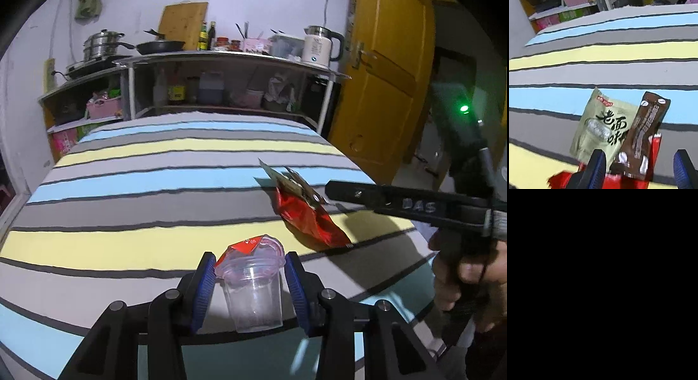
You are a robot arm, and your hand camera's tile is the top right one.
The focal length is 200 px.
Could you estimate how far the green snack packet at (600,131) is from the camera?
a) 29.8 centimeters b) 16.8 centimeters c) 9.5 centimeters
b) 16.8 centimeters
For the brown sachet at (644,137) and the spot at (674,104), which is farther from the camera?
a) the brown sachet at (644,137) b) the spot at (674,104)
b) the spot at (674,104)
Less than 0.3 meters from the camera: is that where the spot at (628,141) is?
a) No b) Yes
b) Yes
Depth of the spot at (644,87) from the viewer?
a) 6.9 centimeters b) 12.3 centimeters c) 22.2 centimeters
c) 22.2 centimeters
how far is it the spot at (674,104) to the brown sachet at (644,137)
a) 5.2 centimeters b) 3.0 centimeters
a) 5.2 centimeters
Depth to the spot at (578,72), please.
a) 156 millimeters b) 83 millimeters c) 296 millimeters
c) 296 millimeters
